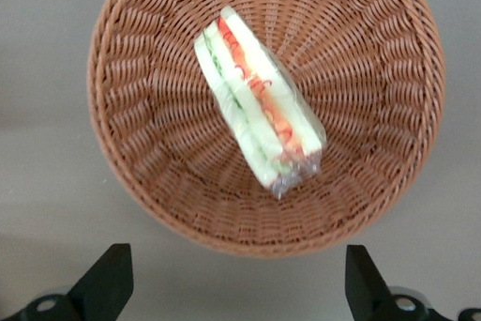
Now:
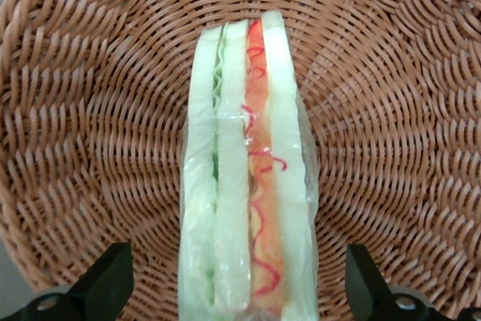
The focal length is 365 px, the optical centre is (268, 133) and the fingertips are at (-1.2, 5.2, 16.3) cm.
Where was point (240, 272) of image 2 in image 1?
[273, 140]
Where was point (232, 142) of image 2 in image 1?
[239, 86]
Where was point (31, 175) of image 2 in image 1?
[148, 174]
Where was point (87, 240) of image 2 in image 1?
[198, 199]
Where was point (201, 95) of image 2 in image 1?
[211, 74]
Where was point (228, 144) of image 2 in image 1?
[237, 88]
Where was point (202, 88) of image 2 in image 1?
[210, 70]
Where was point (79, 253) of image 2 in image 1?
[197, 208]
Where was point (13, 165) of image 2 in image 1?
[136, 172]
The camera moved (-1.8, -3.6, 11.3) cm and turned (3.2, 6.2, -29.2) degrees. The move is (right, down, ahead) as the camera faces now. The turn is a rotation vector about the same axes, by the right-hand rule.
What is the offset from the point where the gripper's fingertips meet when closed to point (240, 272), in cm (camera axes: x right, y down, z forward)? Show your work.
Match in image 1: (273, 140)
Lens distortion: small
Without the rotation = (273, 140) rotated by (-3.2, -6.2, 29.2) degrees = (226, 151)
Parallax in y = 151 - 272 = -121 px
Pixels from centre = 151 - 133 = 18 px
Depth = (focal length × move down - pixels from centre × move ahead) / parallax = (365 × (-3.6) - 18 × 11.3) / (-121) = (-1314 - 203.4) / (-121) = -1517.4 / (-121) = 12.5 cm
Right of the camera = (x - centre x) × depth / focal length = (240 - 268) × 12.5 / 365 = -1.0 cm
Down from the camera = (y - centre y) × depth / focal length = (272 - 133) × 12.5 / 365 = 4.8 cm
From the fingertips = (right, down, depth) - fingertips = (-1.0, 4.8, 12.5) - (-1.2, 5.2, 16.3) = (0.2, -0.4, -3.8) cm
If I closed now, would that point be between the fingertips? maybe
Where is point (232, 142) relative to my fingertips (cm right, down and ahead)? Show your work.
Match in image 1: (239, 86)
Lens distortion: small
Without the rotation = (239, 86) rotated by (-3.2, -6.2, 29.2) degrees = (223, 87)
Parallax in y = 87 - 142 = -55 px
Pixels from centre = 87 - 133 = -46 px
Depth = (focal length × move down - pixels from centre × move ahead) / parallax = (365 × (-3.6) - (-46) × 11.3) / (-55) = (-1314 - (-519.8)) / (-55) = -794.2 / (-55) = 14.4 cm
Right of the camera = (x - centre x) × depth / focal length = (232 - 268) × 14.4 / 365 = -1.4 cm
Down from the camera = (y - centre y) × depth / focal length = (142 - 133) × 14.4 / 365 = 0.4 cm
From the fingertips = (right, down, depth) - fingertips = (-1.4, 0.4, 14.4) - (-1.2, 5.2, 16.3) = (-0.2, -4.8, -1.9) cm
If I closed now, would that point be between the fingertips? no
